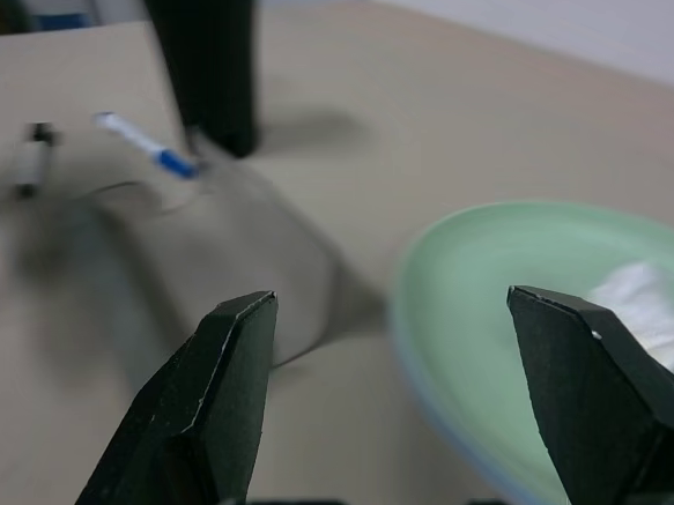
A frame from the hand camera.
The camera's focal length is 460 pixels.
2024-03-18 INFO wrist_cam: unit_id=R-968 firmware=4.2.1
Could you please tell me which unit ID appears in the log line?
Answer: The unit ID in the log line is R-968.
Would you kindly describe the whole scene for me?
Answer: Two dark gripper fingers reach in from the bottom of the view over a pale beige tabletop. On the right is a round, pale green dish with something white in it, and on the left are a greyish, see-through-looking object and two marker-like items. A dark upright object stands near the top, and much of the picture is blurry.
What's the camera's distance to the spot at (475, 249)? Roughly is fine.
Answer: approximately 0.25 m
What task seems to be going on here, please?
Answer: Possibly tabletop pick-and-place
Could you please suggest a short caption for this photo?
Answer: Gripper above a cluttered tabletop
